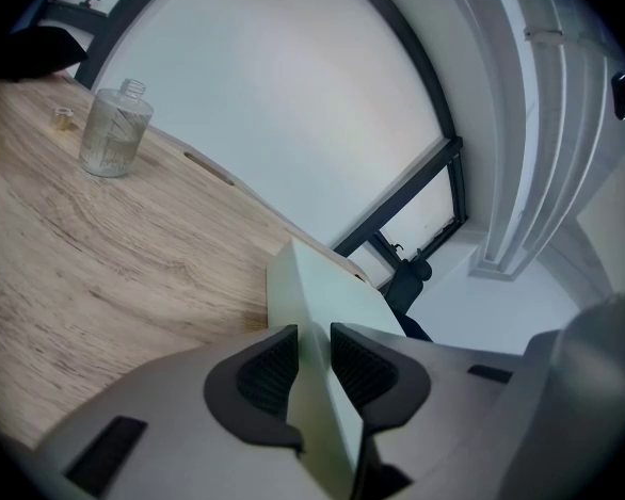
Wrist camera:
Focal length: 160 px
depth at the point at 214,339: 10 centimeters
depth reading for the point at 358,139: 67 centimeters
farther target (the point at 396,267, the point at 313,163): the point at 396,267
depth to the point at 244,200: 30 centimeters
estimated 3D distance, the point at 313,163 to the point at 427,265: 115 centimeters
